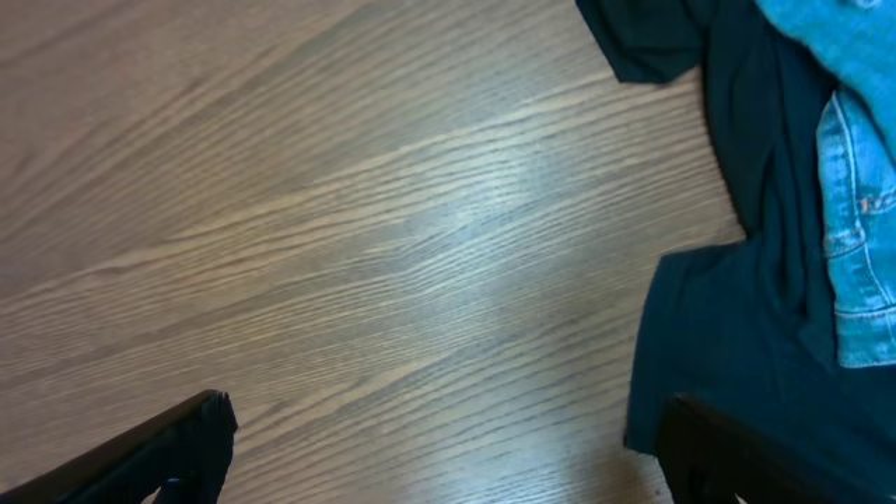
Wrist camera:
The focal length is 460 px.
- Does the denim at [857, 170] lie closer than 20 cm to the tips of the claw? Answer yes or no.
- No
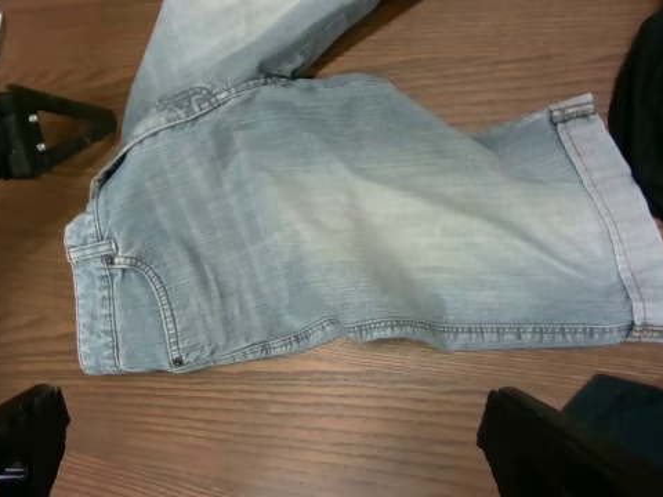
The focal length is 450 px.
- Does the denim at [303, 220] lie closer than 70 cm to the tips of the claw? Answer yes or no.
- Yes
